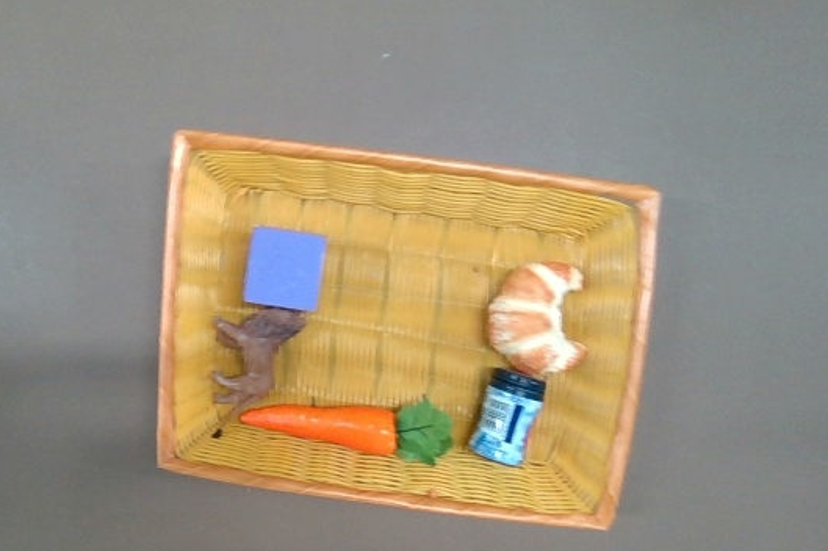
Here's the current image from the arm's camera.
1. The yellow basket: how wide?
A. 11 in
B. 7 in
A.
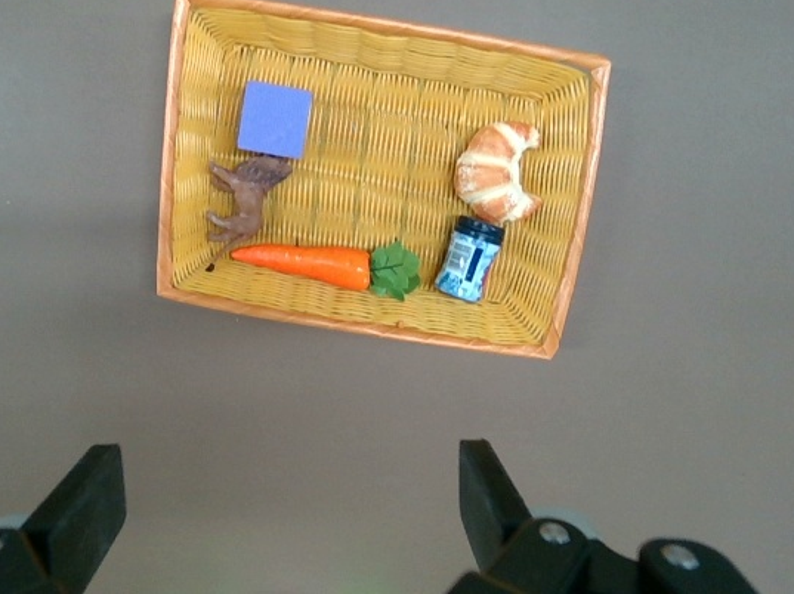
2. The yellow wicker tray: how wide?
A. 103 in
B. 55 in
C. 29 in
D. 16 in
D.
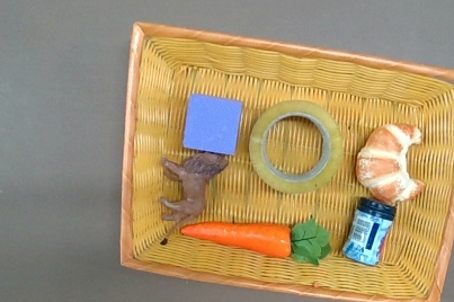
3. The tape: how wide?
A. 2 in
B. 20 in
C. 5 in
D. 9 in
C.
